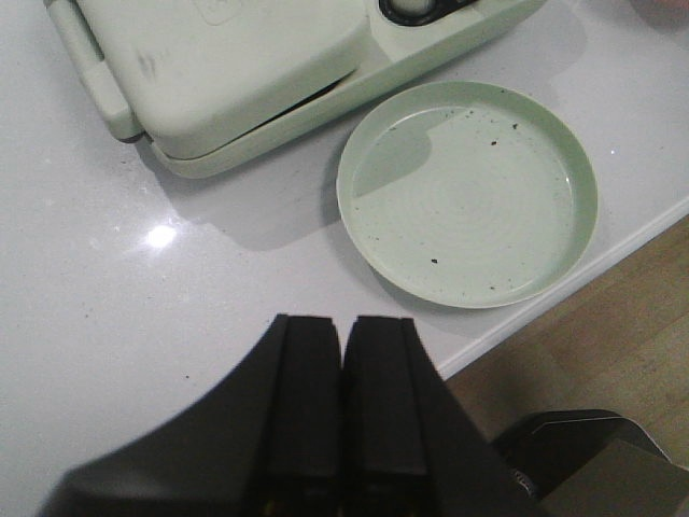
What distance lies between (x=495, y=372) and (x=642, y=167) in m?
0.763

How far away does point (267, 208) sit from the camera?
1.314 ft

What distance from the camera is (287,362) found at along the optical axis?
97mm

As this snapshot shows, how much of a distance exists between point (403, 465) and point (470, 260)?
0.313 metres

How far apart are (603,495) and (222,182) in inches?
26.25

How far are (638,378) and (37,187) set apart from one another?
1.110 m

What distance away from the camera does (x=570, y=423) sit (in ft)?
3.050

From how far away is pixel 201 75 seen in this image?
1.080ft

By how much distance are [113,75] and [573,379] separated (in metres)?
1.032

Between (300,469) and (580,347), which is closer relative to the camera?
(300,469)

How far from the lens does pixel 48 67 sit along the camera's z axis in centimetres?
46.1

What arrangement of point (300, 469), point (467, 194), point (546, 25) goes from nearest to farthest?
point (300, 469) < point (467, 194) < point (546, 25)

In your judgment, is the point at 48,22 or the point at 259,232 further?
the point at 48,22

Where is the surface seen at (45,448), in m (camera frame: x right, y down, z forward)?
(-0.189, 0.135, 0.335)

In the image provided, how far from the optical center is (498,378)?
42.58 inches

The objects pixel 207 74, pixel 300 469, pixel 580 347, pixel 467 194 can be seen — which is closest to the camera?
pixel 300 469

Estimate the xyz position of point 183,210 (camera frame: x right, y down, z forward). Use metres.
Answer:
(-0.123, -0.018, 0.402)

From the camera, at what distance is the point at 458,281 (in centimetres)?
36.7

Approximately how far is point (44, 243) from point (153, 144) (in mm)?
122

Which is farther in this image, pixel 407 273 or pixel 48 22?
pixel 48 22

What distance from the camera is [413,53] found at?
0.382m

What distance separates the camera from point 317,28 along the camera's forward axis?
33.5 centimetres

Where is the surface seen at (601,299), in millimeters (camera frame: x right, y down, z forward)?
(549, 140, 1142)
